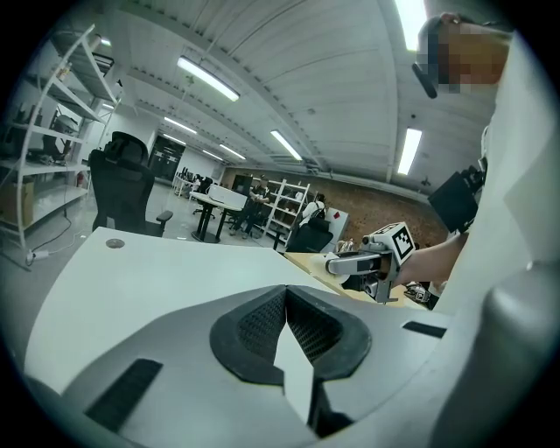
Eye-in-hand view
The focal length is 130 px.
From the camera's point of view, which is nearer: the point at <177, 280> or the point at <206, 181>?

point at <177, 280>

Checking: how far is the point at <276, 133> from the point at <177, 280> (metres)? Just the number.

3.06

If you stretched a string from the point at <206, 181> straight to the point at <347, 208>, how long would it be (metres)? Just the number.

4.11

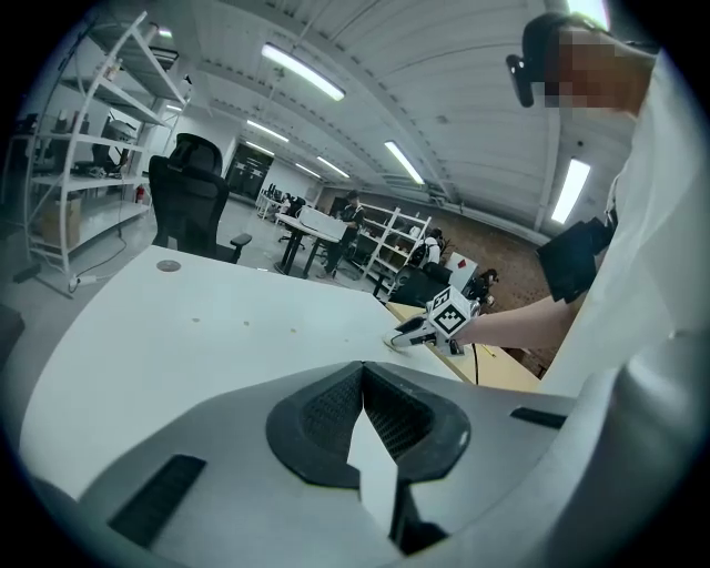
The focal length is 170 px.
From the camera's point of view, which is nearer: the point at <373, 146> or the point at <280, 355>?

point at <280, 355>

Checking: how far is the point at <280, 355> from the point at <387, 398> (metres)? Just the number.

0.23

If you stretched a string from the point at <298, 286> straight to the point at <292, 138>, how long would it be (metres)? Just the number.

5.56

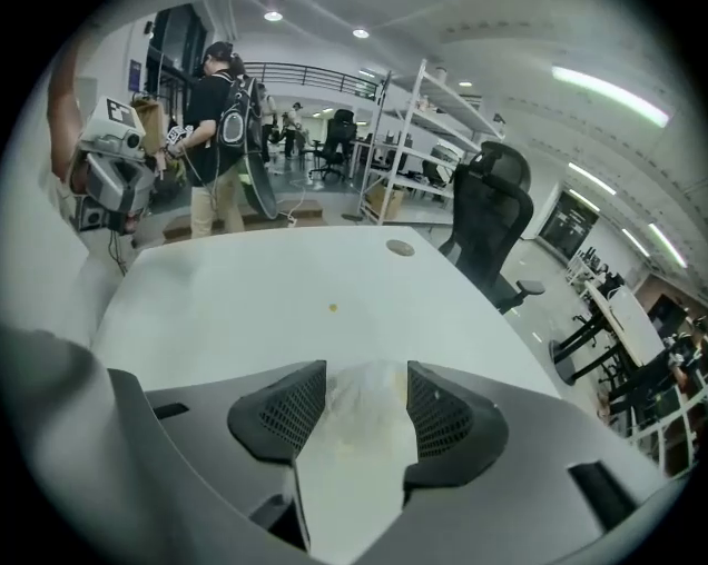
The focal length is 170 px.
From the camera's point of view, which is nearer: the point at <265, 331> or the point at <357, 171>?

point at <265, 331>

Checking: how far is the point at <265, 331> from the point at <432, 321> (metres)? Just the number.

0.19

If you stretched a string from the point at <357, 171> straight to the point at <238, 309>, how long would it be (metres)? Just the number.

3.80

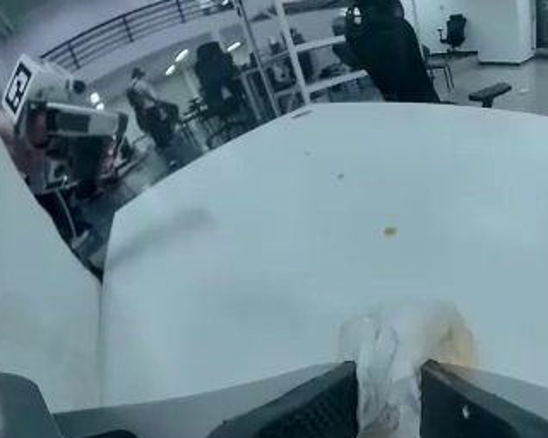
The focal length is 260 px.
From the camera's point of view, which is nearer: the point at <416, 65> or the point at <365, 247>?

point at <365, 247>

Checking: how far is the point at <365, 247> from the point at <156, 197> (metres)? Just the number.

0.50

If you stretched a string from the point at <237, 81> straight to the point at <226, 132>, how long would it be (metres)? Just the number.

0.68

